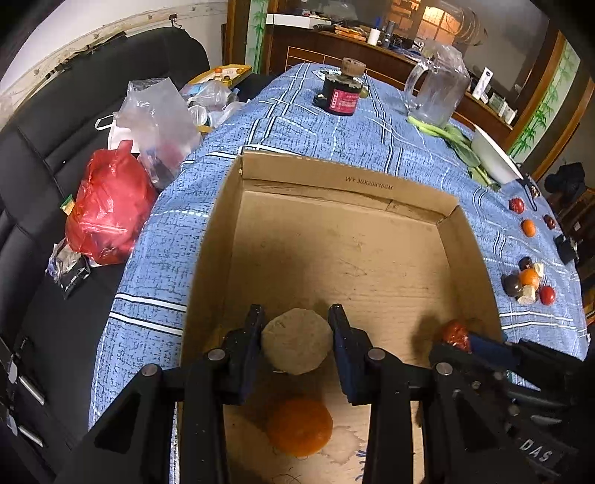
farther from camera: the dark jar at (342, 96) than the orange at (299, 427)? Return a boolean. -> True
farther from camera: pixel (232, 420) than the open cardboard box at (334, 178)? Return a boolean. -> False
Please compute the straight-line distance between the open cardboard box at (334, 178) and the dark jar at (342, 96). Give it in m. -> 0.191 m
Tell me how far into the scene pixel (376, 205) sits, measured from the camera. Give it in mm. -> 187 mm
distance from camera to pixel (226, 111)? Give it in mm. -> 667 mm
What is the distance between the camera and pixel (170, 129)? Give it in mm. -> 431 mm
